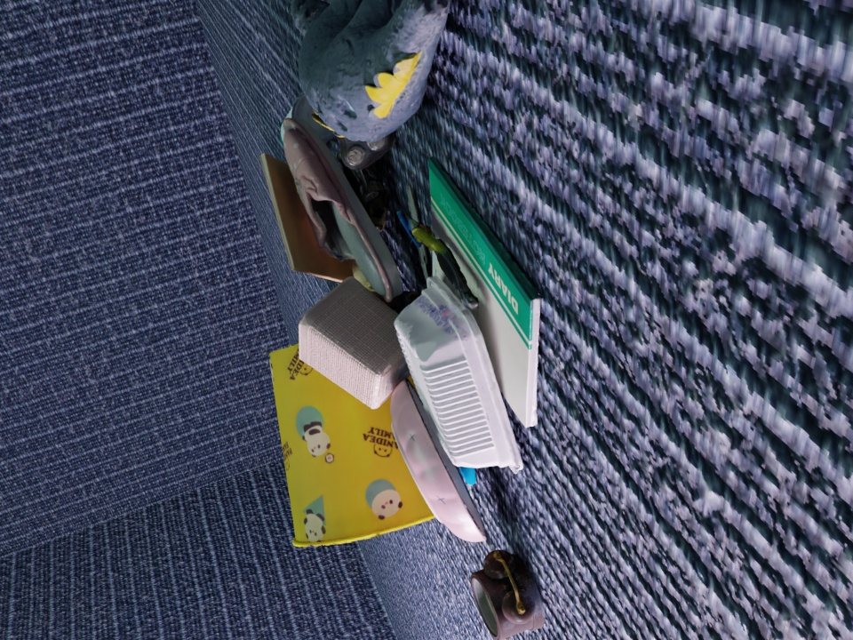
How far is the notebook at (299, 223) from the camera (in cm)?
103.5
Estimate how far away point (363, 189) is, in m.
0.93
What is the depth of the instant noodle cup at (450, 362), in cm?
76.8
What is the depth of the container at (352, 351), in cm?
90.9
